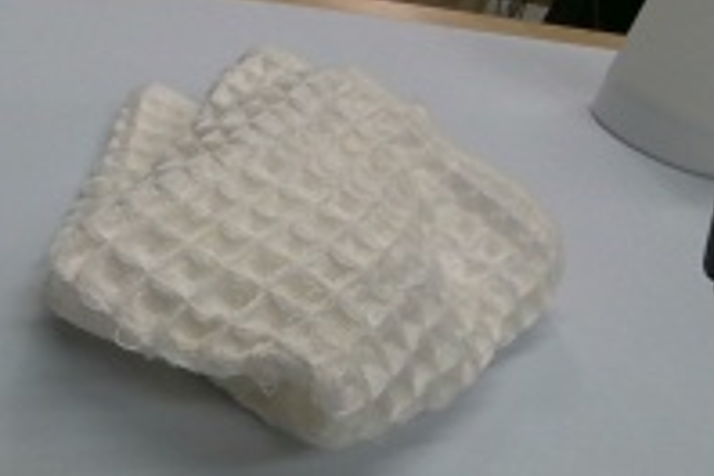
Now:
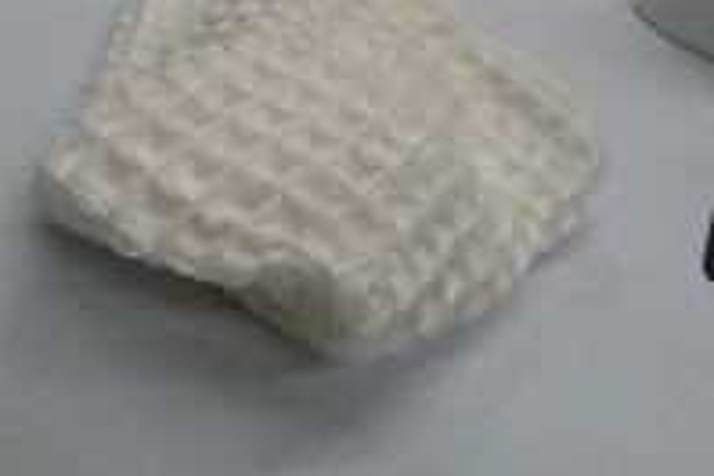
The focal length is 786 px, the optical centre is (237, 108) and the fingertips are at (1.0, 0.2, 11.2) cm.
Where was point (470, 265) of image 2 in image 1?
[436, 357]
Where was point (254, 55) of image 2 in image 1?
[240, 165]
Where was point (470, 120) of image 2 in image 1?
[436, 223]
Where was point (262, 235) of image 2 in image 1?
[248, 329]
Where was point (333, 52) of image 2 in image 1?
[311, 162]
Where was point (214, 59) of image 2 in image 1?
[204, 169]
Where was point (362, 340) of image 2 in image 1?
[338, 427]
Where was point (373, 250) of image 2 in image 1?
[346, 344]
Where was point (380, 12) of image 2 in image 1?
[353, 124]
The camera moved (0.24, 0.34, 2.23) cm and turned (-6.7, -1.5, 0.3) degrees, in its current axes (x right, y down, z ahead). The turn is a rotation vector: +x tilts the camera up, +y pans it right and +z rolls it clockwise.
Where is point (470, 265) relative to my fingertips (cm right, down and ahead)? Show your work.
Same point in image 1: (436, 357)
Lens distortion: small
Without the rotation = (436, 357) rotated by (6.7, 1.5, -0.3) degrees = (453, 259)
Shift in x = 453 - 470 = -17 px
Pixels from centre = 453 - 237 = 216 px
Depth = (focal length · move right - pixels from centre · move ahead) / shift = (786 · 0.24 - 216 · 2.23) / (-17) = (188.64 - 481.68) / (-17) = -293.04 / (-17) = 17.2 cm
Right of the camera = (x - centre x) · depth / focal length = (470 - 237) · 17.2 / 786 = 5.1 cm
Down from the camera = (y - centre y) · depth / focal length = (265 - 108) · 17.2 / 786 = 3.4 cm
From the fingertips = (right, down, depth) - fingertips = (5.1, 3.4, 17.2) - (1.0, 0.2, 11.2) = (4.1, 3.2, 6.0) cm
Between the fingers? no
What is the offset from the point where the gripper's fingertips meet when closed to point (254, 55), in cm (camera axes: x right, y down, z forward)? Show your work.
Same point in image 1: (240, 165)
Lens distortion: small
Without the rotation = (240, 165) rotated by (6.7, 1.5, -0.3) degrees = (261, 73)
Shift in y = 73 - 55 = 18 px
Pixels from centre = 73 - 108 = -35 px
Depth = (focal length · move down - pixels from centre · move ahead) / shift = (786 · 0.34 - (-35) · 2.23) / 18 = (267.24 - (-78.05)) / 18 = 345.29 / 18 = 19.2 cm
Right of the camera = (x - centre x) · depth / focal length = (254 - 237) · 19.2 / 786 = 0.4 cm
Down from the camera = (y - centre y) · depth / focal length = (55 - 108) · 19.2 / 786 = -1.3 cm
From the fingertips = (right, down, depth) - fingertips = (0.4, -1.3, 19.2) - (1.0, 0.2, 11.2) = (-0.6, -1.5, 8.0) cm
Between the fingers? no
